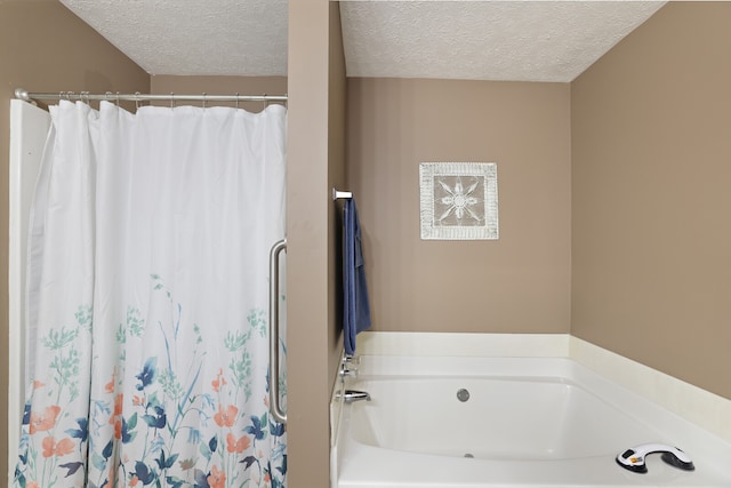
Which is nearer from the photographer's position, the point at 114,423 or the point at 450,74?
the point at 114,423

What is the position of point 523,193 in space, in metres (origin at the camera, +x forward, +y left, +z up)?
(2.28, -0.92, 0.29)

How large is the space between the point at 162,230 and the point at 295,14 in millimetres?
908

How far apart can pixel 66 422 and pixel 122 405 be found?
0.18 metres

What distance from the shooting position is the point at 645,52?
1.66 meters

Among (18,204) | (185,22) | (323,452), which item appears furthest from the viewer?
(185,22)

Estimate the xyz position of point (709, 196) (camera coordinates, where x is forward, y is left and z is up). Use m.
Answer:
(1.36, -1.19, 0.17)

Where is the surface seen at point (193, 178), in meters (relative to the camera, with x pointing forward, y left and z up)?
(1.52, 0.67, 0.25)

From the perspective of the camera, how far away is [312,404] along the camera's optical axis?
1205 mm

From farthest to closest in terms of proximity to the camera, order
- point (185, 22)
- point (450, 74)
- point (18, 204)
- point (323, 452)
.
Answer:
point (450, 74), point (185, 22), point (18, 204), point (323, 452)

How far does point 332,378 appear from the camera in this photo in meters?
1.45

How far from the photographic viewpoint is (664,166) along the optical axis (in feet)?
5.11

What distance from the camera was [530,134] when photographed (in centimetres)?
228

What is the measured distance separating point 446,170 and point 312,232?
1284 millimetres

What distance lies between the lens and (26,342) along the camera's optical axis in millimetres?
1431

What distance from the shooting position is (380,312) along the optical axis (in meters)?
2.26

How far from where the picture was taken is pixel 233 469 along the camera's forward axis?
148 centimetres

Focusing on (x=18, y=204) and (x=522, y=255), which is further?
(x=522, y=255)

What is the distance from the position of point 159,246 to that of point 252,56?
45.0 inches

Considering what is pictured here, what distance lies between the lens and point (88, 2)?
5.31ft

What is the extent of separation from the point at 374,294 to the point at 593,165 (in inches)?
53.5

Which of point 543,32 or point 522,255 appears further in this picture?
point 522,255

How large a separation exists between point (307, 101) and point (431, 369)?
162 centimetres
